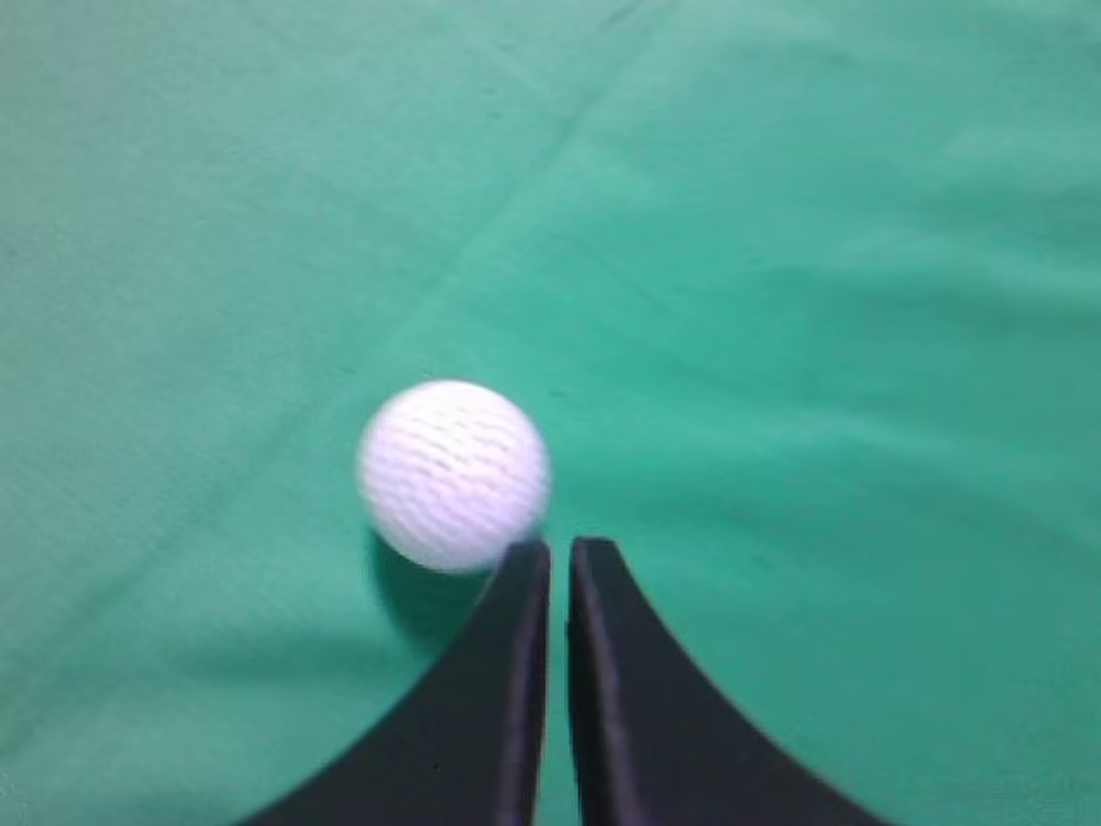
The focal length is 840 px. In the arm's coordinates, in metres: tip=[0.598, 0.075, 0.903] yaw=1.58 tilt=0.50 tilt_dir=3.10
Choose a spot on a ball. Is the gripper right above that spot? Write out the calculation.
Ball: pixel (456, 474)
Going straight down, the gripper lands at: (552, 558)
Offset right in the picture ≈ -0.020 m
Offset up in the picture ≈ 0.019 m
Picture right, in the arm's axes = (cos(yaw), sin(yaw)) = (cos(1.58), sin(1.58)) = (-0.009, 1.000)
Picture up, in the arm's axes = (-sin(yaw), cos(yaw)) = (-1.000, -0.009)
Move = offset right × picture right + offset up × picture up = -0.020 × (-0.009, 1.000) + 0.019 × (-1.000, -0.009) = (-0.019, -0.020) m
Target = tip + move = (0.598, 0.075) + (-0.019, -0.020) = (0.579, 0.055) m
Length of the move = √((-0.019)² + (-0.020)²) = 0.028 m
Lined up (within 0.02 m)? 0.028 ≥ 0.02, so no
